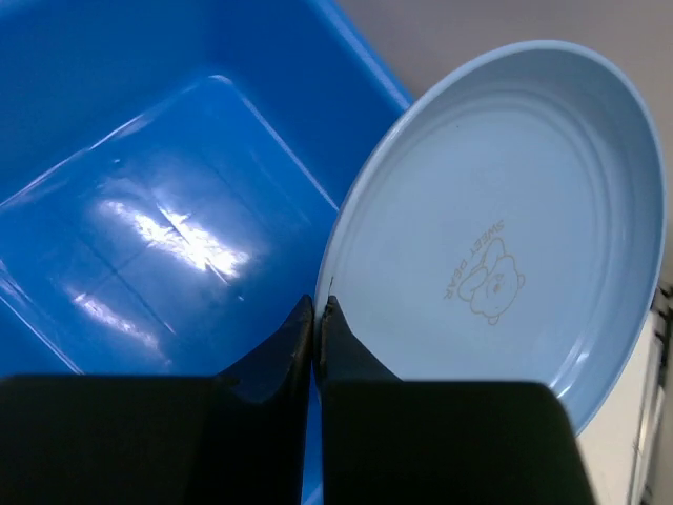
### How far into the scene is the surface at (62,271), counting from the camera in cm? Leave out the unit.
29.2

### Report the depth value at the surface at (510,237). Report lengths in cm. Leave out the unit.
17.6

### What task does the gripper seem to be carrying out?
It seems to be moving a plate into or out of a blue bin.

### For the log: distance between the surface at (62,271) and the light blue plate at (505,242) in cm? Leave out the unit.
29.3

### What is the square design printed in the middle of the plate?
The design on the plate isn't a square; it is a line drawing of a bear with lettering beside it.

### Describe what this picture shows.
A dark two-fingered gripper holds a pale blue plate with a bear drawing by its rim, beside a shiny, empty-looking blue plastic bin.

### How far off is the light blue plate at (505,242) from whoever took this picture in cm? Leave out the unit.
17.6

